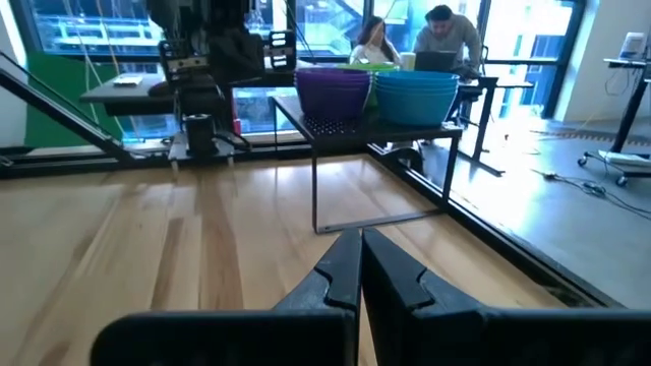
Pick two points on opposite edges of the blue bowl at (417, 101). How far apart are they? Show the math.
Real size ≈ 9.6 cm
Edges: (378, 107), (448, 109)
Size in pixels = sqrt((448 - 378)^2 + (109 - 107)^2) = 70 px
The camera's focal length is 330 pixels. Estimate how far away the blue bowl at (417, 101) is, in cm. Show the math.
Depth = focal length * real size / size in pixels = 330 * 9.6 / 70 = 45.3 cm
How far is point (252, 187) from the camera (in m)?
0.585
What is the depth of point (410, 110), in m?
0.449
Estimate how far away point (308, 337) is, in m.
0.035
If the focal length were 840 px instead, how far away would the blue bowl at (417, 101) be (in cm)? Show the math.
Depth = focal length * real size / size in pixels = 840 * 9.6 / 70 = 115.2 cm
